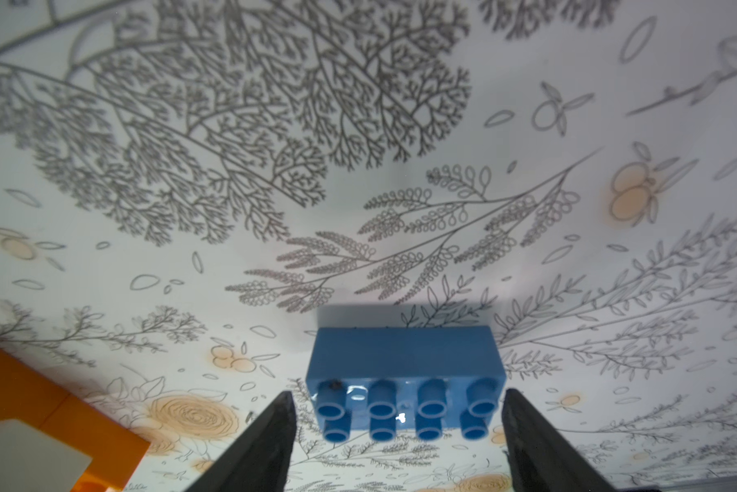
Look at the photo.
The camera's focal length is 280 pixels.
Prompt: Would the jaws have to travel up or down in the wrist-cam image to be aimed directly at the blue studded plastic brick?
Options: up | down
Response: up

